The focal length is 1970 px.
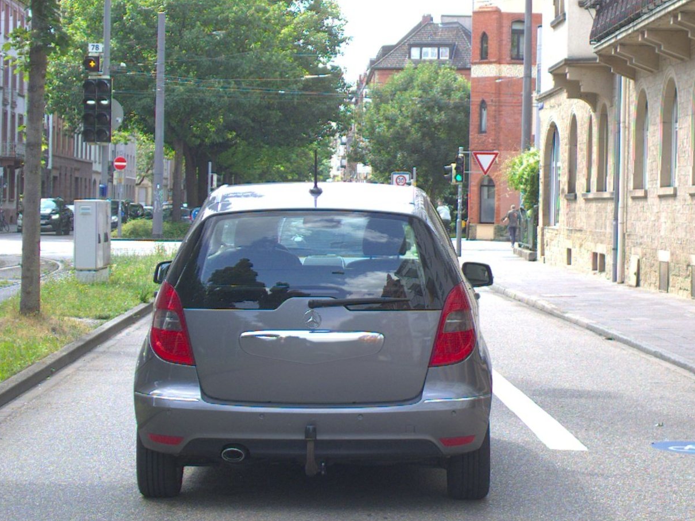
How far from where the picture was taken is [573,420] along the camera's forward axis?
13.9m

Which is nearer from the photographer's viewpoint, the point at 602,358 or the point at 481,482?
the point at 481,482

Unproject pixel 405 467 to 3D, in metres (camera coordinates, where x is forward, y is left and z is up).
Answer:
(9.07, -0.27, -0.95)

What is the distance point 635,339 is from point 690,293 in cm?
1007

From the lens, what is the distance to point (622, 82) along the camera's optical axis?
4093 cm

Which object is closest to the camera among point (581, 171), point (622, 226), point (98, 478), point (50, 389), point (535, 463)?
point (98, 478)

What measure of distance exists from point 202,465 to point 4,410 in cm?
514

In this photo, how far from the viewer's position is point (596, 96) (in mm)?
43378

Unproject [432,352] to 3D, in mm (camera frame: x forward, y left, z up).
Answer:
(9108, -394, -425)

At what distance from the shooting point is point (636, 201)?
3907 cm

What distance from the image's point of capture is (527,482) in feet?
35.1

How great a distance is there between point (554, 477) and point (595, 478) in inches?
9.4

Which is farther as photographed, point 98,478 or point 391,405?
point 98,478

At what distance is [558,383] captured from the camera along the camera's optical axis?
17.1 m

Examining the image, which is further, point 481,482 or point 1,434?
point 1,434

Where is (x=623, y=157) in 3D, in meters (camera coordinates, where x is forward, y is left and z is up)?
(42.94, -6.04, 2.23)

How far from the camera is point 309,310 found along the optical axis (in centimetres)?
907

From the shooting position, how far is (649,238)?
37949mm

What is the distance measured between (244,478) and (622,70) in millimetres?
32597

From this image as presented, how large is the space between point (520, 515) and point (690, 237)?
80.8ft

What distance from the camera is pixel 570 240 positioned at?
5081 cm

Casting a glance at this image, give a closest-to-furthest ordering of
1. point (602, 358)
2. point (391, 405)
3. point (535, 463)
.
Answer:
1. point (391, 405)
2. point (535, 463)
3. point (602, 358)

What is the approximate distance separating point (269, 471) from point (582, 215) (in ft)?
131
